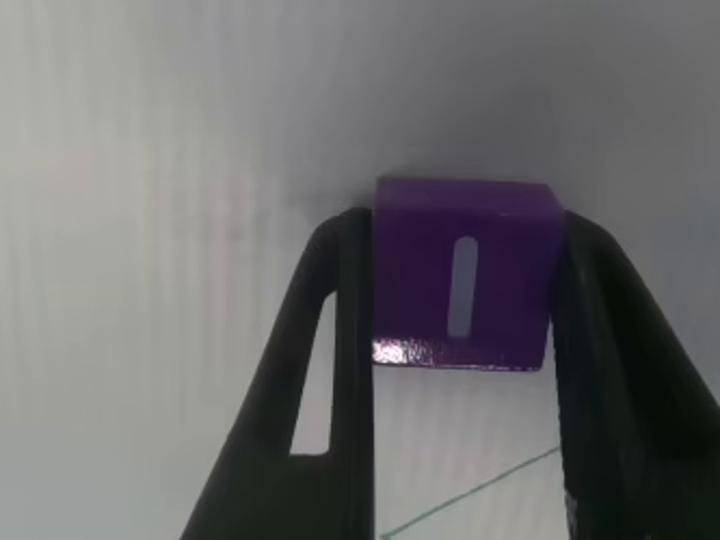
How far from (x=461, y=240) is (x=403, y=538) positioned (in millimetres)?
82

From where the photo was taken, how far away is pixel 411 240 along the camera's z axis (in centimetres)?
10.9

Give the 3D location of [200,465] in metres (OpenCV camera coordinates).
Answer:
(-0.034, 0.042, 0.152)

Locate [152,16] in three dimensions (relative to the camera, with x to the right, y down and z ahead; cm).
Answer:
(-3.3, -4.0, 11.3)

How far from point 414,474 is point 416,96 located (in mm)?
80

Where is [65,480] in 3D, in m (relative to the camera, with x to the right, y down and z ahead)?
(-0.064, 0.046, 0.156)

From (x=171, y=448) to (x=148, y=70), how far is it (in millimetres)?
78

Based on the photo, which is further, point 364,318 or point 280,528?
point 364,318

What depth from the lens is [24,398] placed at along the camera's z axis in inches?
5.80

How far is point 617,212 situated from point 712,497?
62 mm

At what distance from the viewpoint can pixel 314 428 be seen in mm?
145

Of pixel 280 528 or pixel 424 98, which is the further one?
pixel 424 98

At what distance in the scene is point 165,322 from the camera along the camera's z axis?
13.7 centimetres

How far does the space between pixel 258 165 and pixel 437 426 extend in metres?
0.064

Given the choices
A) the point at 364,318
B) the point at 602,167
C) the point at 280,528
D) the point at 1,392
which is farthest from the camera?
the point at 1,392

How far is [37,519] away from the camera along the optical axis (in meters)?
0.162

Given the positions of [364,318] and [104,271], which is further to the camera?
[104,271]

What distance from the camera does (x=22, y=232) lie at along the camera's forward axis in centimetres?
13.1

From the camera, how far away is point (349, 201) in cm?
12.4

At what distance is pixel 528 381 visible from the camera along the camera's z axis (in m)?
0.137

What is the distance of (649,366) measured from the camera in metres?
0.087

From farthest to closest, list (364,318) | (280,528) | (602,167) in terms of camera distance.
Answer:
(602,167), (364,318), (280,528)

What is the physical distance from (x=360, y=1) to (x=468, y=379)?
7.3 centimetres
